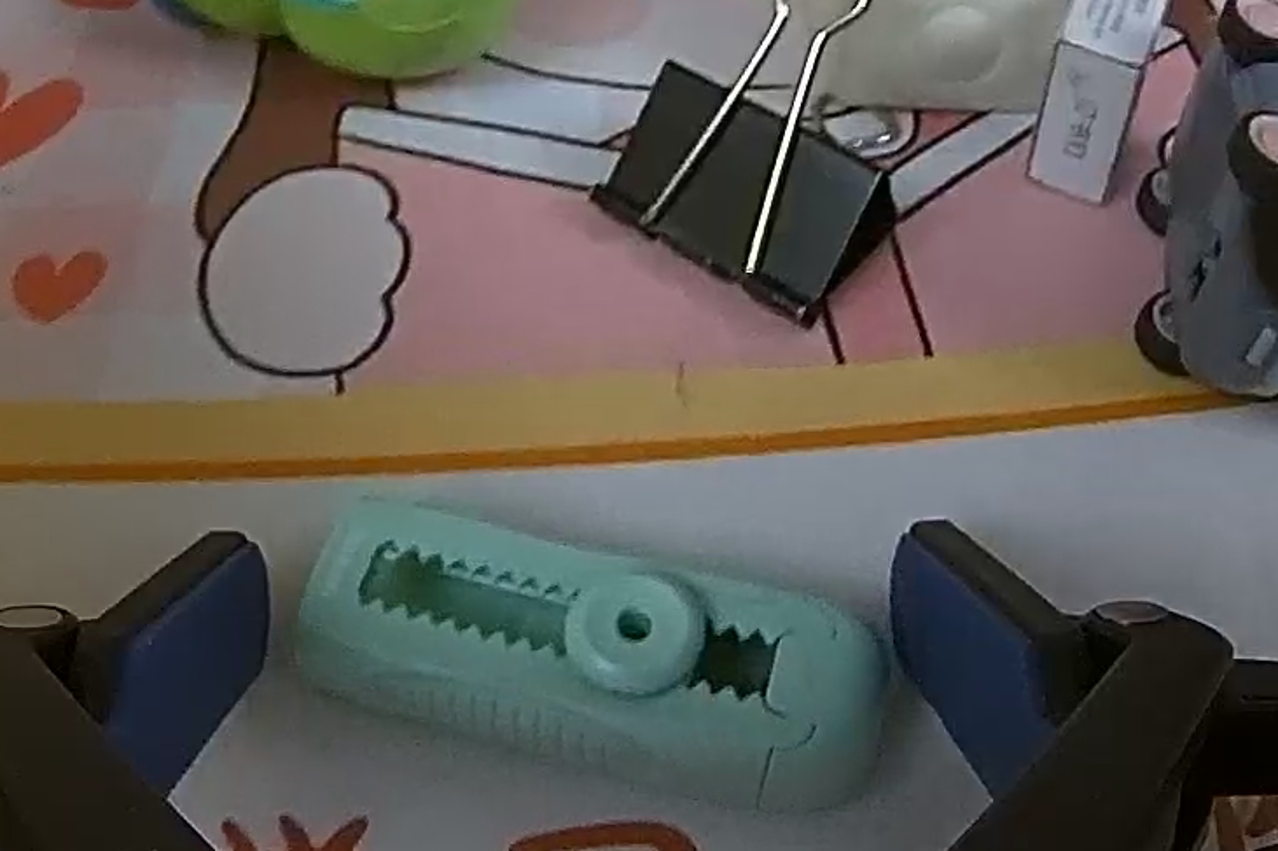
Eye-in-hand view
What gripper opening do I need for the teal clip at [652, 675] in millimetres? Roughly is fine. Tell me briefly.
roughly 24 millimeters
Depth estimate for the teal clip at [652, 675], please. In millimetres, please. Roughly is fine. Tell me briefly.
Looks like 135 millimeters.
